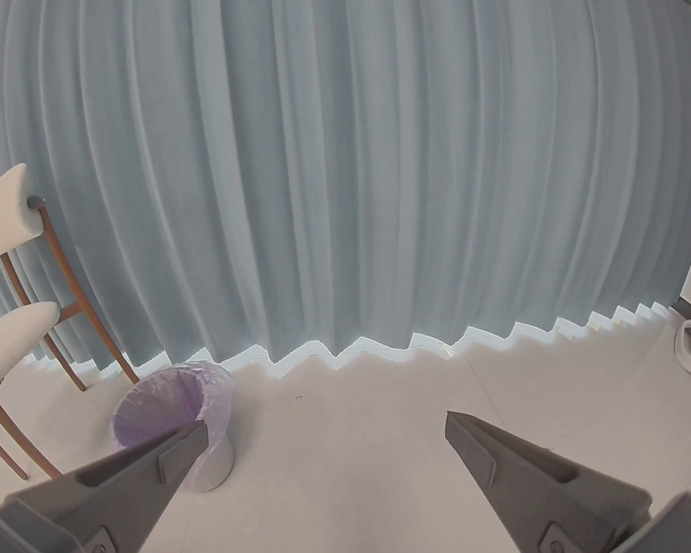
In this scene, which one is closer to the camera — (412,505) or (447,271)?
(412,505)

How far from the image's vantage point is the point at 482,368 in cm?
77.5

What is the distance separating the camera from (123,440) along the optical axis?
1.207 ft

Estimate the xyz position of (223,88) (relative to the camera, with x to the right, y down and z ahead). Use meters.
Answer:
(-0.258, -0.415, 0.464)

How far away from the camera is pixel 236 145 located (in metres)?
0.54

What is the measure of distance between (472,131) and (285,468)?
0.91m

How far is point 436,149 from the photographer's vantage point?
0.58 metres

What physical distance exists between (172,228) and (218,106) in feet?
1.08

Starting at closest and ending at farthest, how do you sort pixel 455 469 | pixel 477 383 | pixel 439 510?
pixel 439 510 < pixel 455 469 < pixel 477 383

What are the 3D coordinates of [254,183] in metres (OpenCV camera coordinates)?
(-0.228, -0.238, 0.619)

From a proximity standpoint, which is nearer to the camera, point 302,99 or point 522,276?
point 302,99

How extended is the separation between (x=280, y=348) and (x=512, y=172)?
869mm

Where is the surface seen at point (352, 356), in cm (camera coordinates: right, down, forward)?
(2.4, 26.6, 84.4)

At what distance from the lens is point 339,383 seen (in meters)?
0.74

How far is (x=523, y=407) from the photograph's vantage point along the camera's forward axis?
0.62 meters

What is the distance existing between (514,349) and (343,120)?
36.62 inches

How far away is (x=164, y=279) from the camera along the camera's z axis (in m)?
0.72

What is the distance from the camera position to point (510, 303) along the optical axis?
0.82m

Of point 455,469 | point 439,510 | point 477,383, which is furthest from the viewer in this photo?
point 477,383

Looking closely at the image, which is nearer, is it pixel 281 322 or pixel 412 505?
pixel 412 505

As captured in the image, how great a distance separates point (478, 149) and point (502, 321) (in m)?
0.59

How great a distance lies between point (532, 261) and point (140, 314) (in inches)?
51.25

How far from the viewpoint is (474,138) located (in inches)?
22.35
